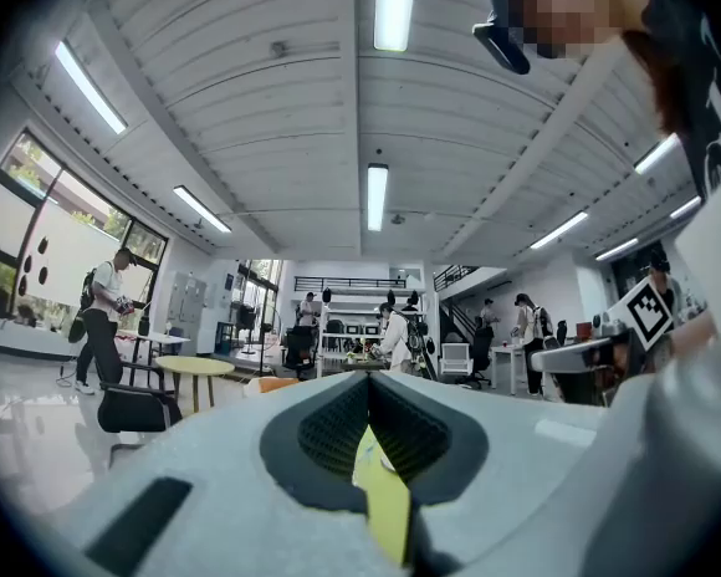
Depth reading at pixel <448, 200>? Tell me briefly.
Close to 2.44 m.
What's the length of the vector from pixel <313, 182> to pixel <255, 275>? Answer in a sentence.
It's about 3.71 m.
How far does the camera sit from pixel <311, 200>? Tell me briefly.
Roughly 2.60 m from the viewpoint.
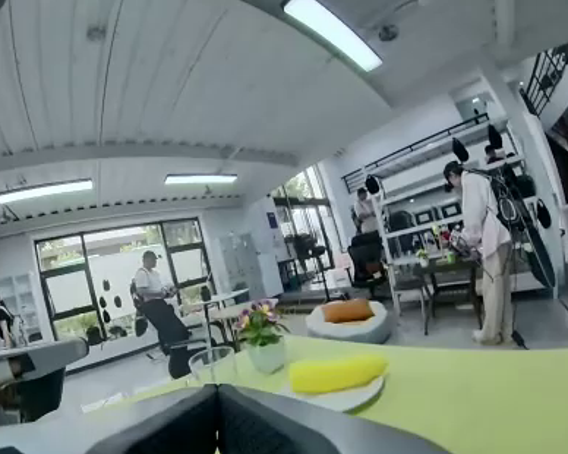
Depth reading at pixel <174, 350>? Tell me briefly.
Close to 1.33 m.
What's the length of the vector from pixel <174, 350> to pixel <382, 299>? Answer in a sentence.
It's about 3.15 m.
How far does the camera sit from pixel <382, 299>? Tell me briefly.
Roughly 3.39 m from the viewpoint.
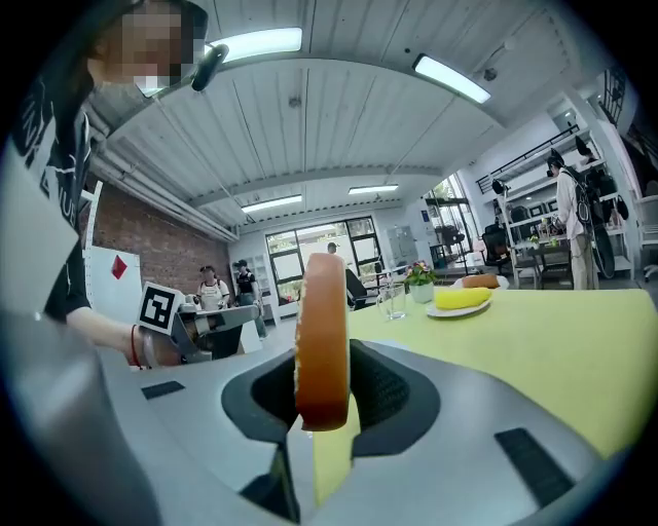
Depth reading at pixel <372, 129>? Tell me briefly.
Close to 1.87 m.
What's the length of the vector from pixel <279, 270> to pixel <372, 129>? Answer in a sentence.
It's about 4.00 m.
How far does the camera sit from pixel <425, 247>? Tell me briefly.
Roughly 4.54 m from the viewpoint.
